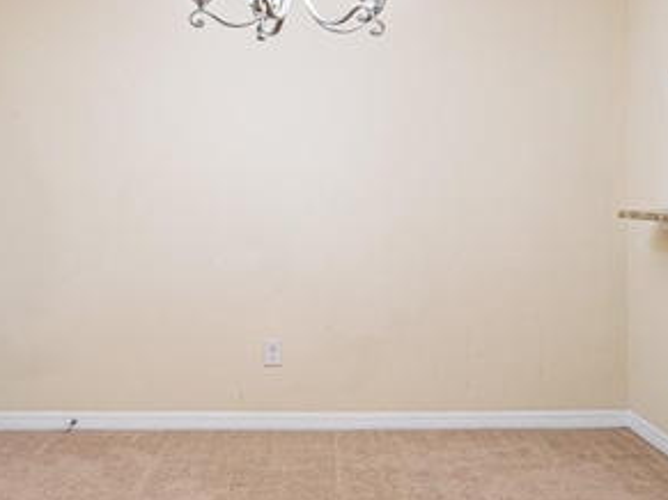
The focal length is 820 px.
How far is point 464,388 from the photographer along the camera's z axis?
4.02 meters

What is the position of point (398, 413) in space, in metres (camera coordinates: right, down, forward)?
(0.31, 0.78, 4.01)

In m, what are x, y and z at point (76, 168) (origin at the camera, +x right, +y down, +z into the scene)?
(-1.23, -0.39, 3.88)

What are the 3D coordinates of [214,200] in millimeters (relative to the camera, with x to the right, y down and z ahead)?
(-575, -242, 3914)

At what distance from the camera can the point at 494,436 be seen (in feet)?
12.8

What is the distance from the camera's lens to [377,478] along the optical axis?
11.0 ft

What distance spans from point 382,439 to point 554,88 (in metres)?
1.86

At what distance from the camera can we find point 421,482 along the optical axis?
329 centimetres

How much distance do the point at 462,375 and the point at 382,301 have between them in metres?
0.52

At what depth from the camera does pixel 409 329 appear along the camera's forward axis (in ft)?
13.1

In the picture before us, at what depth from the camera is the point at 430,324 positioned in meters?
4.00

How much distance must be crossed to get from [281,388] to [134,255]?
0.95 m

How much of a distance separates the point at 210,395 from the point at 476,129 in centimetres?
181

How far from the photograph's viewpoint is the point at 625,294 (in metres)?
4.02

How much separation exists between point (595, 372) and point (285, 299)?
1.54m

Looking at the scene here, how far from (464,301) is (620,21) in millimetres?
1561

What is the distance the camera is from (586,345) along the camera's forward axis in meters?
4.04

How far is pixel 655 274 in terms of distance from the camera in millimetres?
3742
